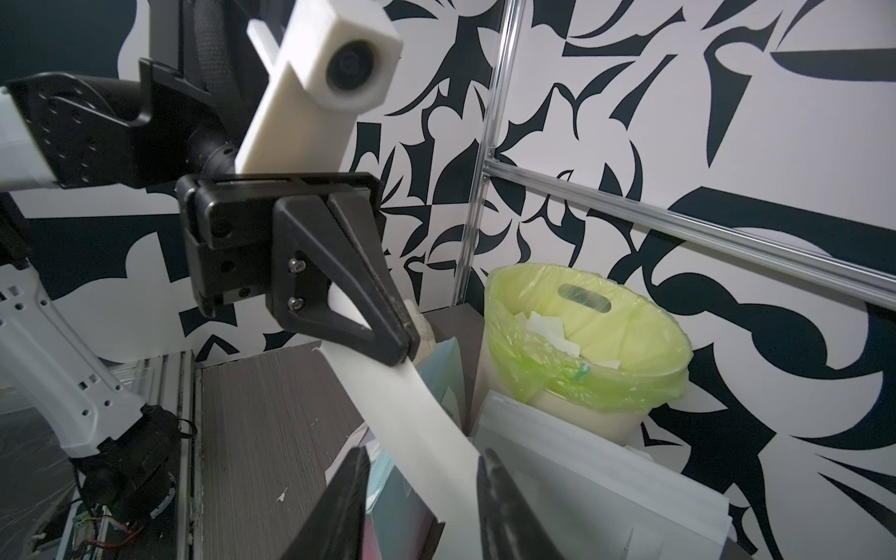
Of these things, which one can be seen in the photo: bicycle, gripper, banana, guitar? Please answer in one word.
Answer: Gripper
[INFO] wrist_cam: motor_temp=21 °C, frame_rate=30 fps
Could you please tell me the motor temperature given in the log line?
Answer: 21 °C
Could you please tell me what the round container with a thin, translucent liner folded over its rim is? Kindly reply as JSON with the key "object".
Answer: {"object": "waste bin"}
Where along the depth axis is the green-lined bin at (533, 383), counting from the camera? Reply in plain English.
Answer: That's 36.4cm.
In the left-right direction, how far is the green-lined bin at (533, 383) from the fingers? Reply in plain English.
Answer: For the green-lined bin at (533, 383): 11.6cm to the right.
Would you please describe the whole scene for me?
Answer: A robot arm with a black gripper holds a long white strip over a workspace, with the dark fingers of another gripper at the bottom edge. Behind it are a bin lined with a yellow-green bag and some pale boxes or containers on a brown surface. The walls have a bold black-and-white pattern, with metal rails running across them.
